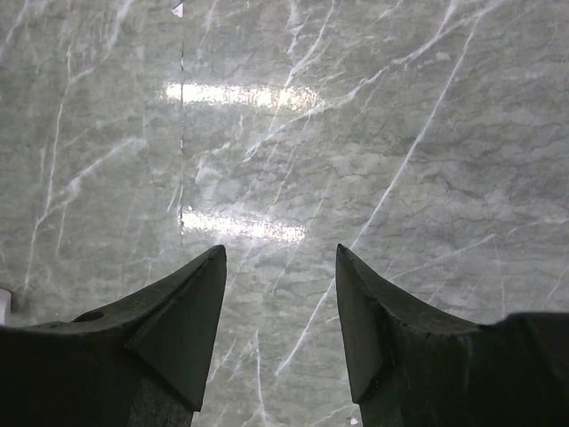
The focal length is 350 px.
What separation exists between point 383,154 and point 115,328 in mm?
231

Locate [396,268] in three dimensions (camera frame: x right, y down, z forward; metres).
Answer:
(0.084, 0.045, 0.278)

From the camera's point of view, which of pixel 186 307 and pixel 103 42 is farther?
pixel 103 42

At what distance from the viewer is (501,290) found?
264mm

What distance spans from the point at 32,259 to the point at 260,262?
0.252 metres

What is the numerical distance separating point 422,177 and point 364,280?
0.179 metres

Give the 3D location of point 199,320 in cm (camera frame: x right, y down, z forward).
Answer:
(-2.9, 3.4, 10.9)

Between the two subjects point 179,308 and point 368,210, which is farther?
point 368,210

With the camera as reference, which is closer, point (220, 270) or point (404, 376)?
point (404, 376)

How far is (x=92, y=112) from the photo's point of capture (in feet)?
1.012

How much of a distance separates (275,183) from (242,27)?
0.122 m

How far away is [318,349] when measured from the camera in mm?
310

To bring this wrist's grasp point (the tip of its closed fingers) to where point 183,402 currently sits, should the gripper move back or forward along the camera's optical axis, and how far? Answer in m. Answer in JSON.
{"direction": "back", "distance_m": 0.055}

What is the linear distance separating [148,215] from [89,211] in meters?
0.064

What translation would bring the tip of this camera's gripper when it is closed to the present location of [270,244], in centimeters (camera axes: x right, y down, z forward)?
(-1.2, 0.9, 14.9)

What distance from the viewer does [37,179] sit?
13.31 inches

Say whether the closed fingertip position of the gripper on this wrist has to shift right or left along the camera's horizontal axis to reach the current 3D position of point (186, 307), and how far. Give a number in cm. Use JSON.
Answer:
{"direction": "left", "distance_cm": 2.3}

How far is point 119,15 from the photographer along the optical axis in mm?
284

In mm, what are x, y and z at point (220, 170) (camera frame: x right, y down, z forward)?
(-60, -35, 293)

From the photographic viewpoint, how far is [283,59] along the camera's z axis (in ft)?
0.862

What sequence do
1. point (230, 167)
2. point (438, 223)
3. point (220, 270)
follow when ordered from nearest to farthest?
point (220, 270) → point (438, 223) → point (230, 167)

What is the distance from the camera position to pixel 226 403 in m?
0.347

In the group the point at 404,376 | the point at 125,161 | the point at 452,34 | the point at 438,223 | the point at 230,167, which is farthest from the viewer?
the point at 125,161

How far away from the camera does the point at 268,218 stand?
0.962 feet

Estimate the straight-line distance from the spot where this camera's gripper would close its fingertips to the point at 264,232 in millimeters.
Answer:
149

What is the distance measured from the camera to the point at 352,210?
276mm

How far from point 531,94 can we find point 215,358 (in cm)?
33.8
